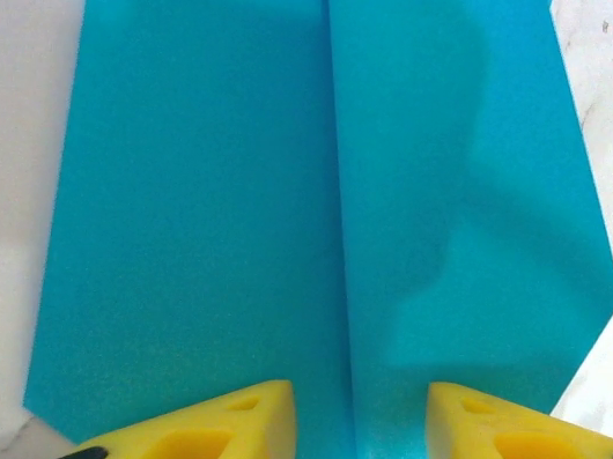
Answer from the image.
How far must the end effector travel sideways and vertically to aim directly at the thin turquoise paper at (193, 283)? Use inches. Answer in a sentence. The horizontal and vertical correction to target the thin turquoise paper at (193, 283) is 1.1 in left and 1.3 in up.
